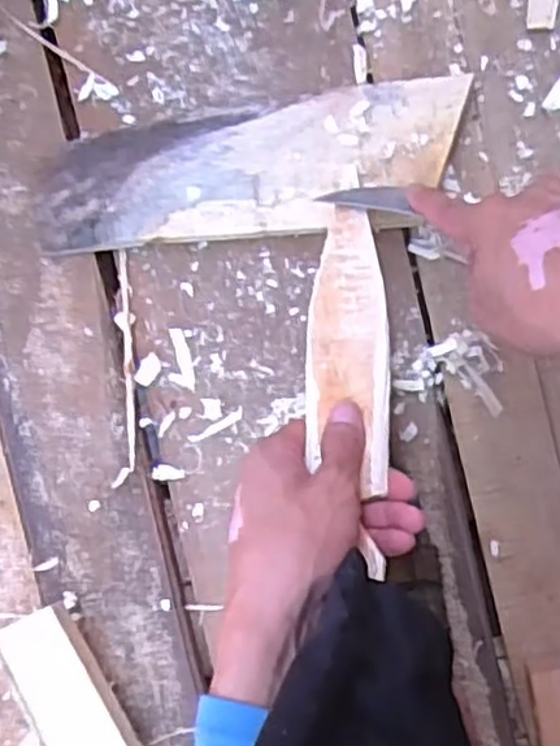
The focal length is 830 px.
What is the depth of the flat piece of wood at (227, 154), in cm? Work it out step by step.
Endpoints: (37, 212), (457, 132)
Physical size ~ 27.4 cm
Size in the image = sqrt((457 - 37)**2 + (212 - 132)**2) = 428 px
Distance = focal length * physical size / size in the image = 830 * 27.4 / 428 = 53.1 cm
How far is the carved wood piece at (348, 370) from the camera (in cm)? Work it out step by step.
Endpoints: (364, 212), (364, 500)
Physical size ~ 16.5 cm
Size in the image = 500 - 212 = 288 px
Distance = focal length * physical size / size in the image = 830 * 16.5 / 288 = 47.6 cm
